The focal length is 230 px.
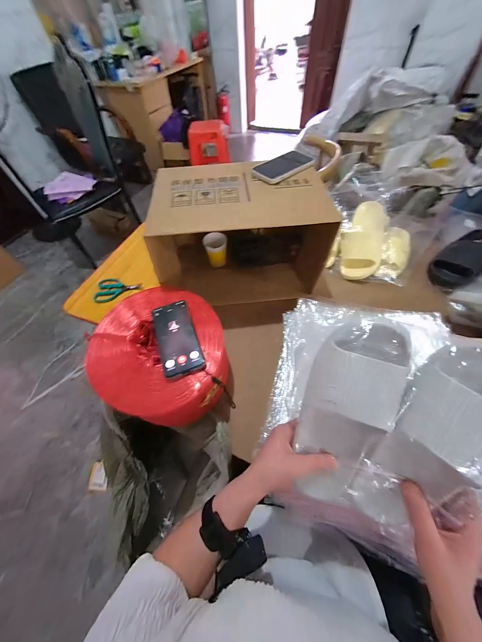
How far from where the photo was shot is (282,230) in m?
0.77

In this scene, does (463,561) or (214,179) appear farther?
(214,179)

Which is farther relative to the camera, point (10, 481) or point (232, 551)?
point (10, 481)

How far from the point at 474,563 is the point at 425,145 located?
2.73 meters

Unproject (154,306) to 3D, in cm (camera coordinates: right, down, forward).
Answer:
(-18.9, -3.2, 49.3)

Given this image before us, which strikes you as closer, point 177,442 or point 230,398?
point 230,398

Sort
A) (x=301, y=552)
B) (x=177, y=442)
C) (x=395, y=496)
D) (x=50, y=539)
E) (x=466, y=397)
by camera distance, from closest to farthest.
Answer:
(x=466, y=397)
(x=395, y=496)
(x=301, y=552)
(x=177, y=442)
(x=50, y=539)

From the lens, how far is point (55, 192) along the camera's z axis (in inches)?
62.23

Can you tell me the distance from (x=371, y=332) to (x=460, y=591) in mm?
304

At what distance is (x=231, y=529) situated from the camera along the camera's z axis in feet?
1.02

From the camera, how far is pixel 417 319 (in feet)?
1.78

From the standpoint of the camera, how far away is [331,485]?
326 millimetres

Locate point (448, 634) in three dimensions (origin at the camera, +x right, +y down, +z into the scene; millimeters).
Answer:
(232, 351, 254)

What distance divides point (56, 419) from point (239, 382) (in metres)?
1.23

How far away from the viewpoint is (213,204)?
0.51m

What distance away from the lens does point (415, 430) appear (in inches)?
9.86

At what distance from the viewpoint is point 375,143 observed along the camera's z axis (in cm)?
213.6

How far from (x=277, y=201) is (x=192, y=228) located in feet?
0.67

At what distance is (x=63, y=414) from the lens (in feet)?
3.95

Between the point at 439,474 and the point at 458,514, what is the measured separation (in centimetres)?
4.1

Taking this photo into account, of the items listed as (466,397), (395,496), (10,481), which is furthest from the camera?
(10,481)

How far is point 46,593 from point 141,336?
118.7 centimetres

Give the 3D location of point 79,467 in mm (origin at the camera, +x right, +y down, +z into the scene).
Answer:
(-777, 702, 1090)
